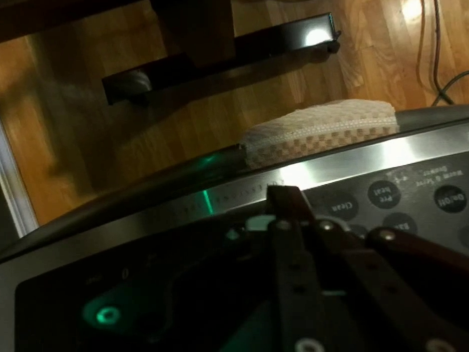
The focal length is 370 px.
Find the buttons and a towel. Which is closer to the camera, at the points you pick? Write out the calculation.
Buttons: pixel (384, 194), depth ≈ 22.1 cm
Towel: pixel (322, 128), depth ≈ 36.9 cm
Depths: 22.1 < 36.9
Closer: buttons
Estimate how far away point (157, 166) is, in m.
1.11
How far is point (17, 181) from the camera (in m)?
1.12
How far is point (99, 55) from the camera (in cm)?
107.9
